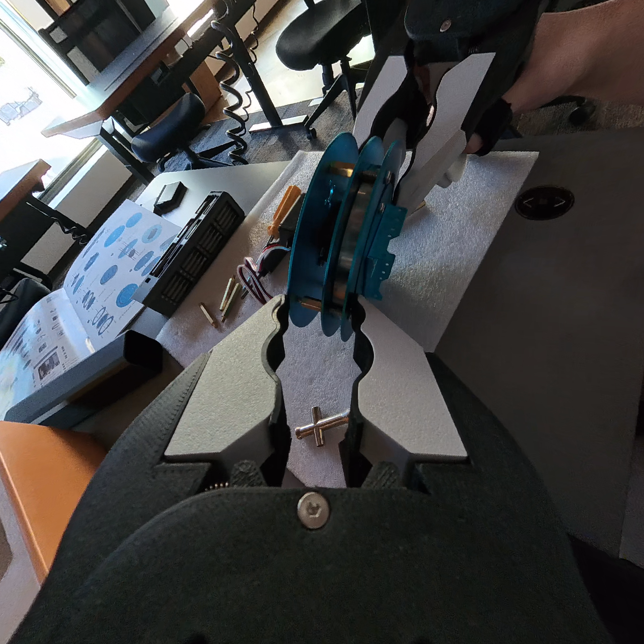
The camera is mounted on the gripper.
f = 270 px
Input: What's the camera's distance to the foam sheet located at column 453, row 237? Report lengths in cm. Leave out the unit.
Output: 21.9
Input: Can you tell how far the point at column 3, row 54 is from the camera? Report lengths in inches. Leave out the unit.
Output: 84.5
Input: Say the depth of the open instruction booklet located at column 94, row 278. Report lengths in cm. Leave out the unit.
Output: 44.5
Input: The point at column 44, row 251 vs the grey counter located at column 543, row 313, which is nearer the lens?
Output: grey counter located at column 543, row 313
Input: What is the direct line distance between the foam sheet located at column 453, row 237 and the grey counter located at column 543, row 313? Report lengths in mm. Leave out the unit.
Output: 86
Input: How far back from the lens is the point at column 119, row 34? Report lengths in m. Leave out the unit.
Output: 1.578
